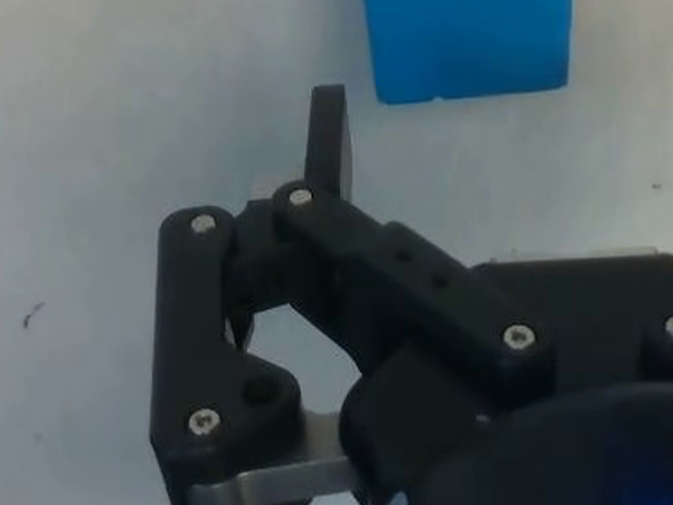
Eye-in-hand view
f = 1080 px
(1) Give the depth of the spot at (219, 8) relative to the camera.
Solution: Around 31.6 cm.
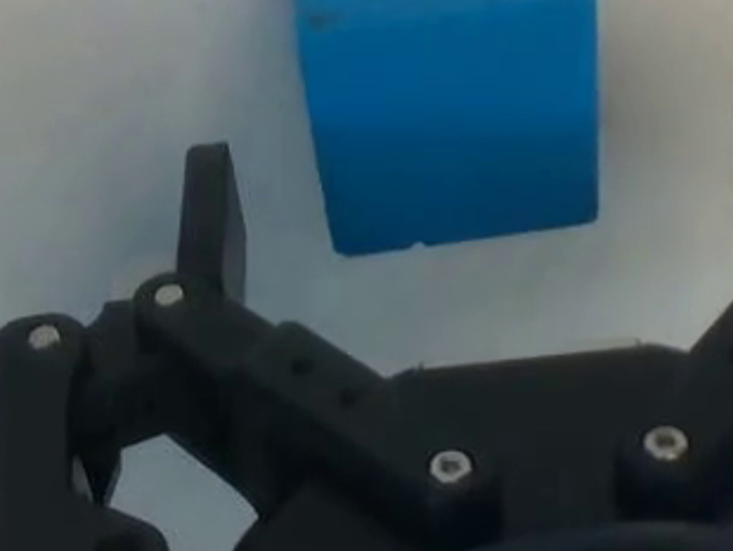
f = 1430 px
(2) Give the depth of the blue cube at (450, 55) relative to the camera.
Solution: Around 24.1 cm.
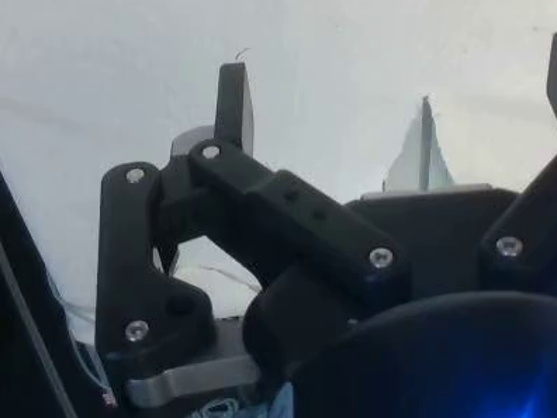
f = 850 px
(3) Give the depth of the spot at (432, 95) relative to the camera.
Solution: Around 69.2 cm.
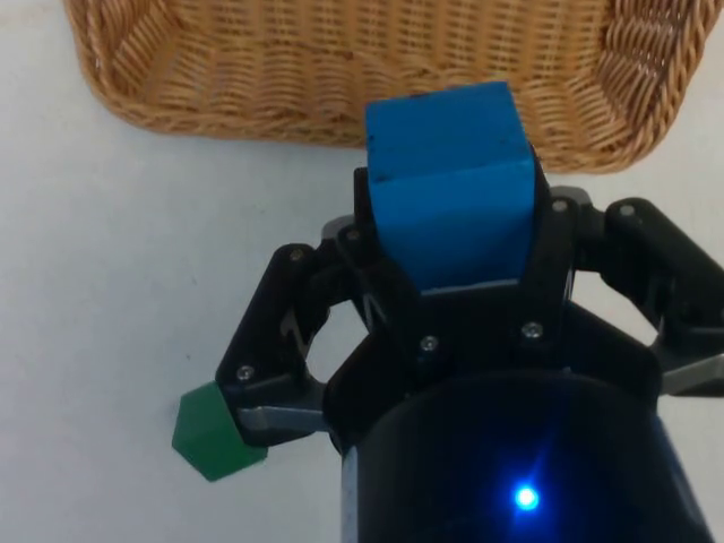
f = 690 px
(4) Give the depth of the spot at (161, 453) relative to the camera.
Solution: Around 56.4 cm.
